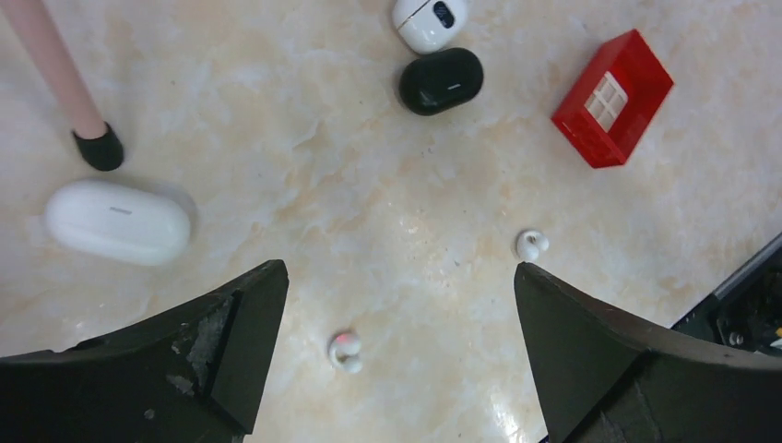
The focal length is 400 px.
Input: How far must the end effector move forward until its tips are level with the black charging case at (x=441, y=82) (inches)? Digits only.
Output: 6.6
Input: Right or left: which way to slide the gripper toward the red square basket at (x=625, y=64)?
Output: right
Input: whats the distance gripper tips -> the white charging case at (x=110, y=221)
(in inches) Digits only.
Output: 6.4
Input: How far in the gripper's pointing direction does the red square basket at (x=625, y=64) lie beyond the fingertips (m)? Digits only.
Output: 0.254
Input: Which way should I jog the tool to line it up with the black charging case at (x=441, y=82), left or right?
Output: right
